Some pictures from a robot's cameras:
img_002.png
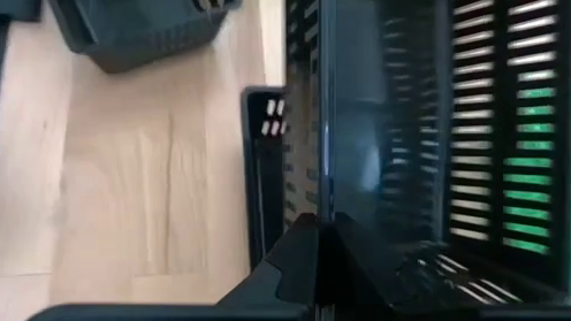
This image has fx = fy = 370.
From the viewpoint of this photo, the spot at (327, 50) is 104 millimetres away.
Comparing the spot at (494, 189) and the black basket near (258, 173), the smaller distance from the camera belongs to the spot at (494, 189).
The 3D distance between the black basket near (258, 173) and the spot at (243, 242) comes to 48 millimetres.
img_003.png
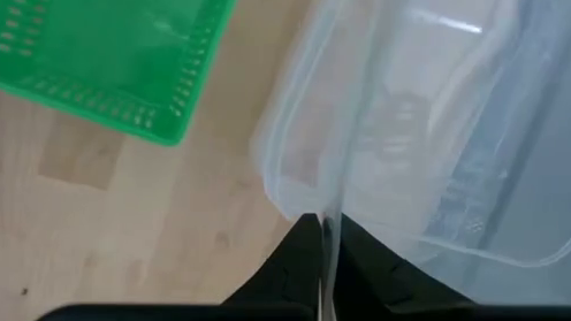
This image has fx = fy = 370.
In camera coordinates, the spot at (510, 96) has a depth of 316 millimetres.
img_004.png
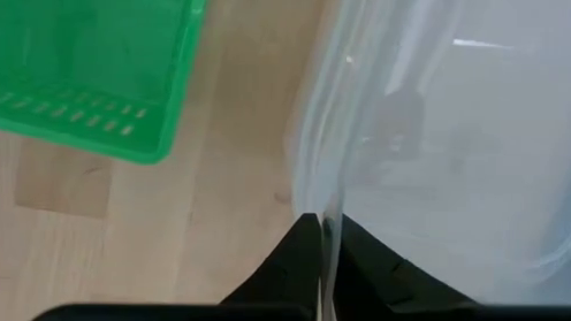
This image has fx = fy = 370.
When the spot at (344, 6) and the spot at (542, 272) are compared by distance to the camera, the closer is the spot at (344, 6).
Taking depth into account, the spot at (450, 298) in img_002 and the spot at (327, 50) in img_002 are 71 millimetres apart.
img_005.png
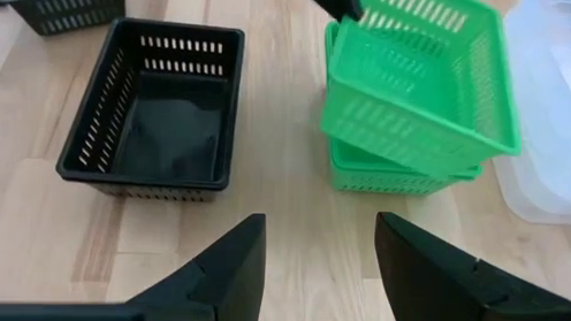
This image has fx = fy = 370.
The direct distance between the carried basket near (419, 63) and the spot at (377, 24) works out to 46 millimetres.
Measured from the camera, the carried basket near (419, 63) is 294 millimetres away.
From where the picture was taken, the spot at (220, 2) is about 425 millimetres away.
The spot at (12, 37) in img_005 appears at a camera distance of 369 millimetres.
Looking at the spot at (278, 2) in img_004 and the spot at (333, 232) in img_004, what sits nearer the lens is the spot at (333, 232) in img_004.
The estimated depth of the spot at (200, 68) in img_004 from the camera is 195 millimetres.
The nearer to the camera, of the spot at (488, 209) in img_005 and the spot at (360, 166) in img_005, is the spot at (360, 166) in img_005.
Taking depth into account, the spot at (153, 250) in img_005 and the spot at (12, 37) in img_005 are 272 millimetres apart.
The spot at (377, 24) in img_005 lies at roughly 284 millimetres from the camera.
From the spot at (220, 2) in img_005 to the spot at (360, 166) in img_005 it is 275 millimetres.
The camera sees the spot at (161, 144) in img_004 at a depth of 138 millimetres.
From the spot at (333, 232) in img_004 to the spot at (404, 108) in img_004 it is 130 millimetres.
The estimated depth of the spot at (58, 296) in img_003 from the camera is 277 millimetres.
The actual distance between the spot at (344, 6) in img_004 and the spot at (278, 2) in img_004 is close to 35 millimetres.
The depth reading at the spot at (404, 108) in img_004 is 202 millimetres.
